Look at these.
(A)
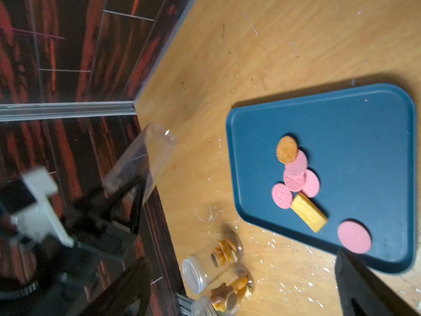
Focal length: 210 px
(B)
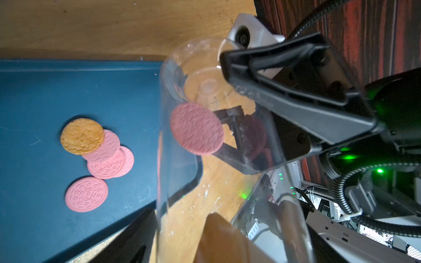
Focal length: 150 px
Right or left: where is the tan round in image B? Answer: Left
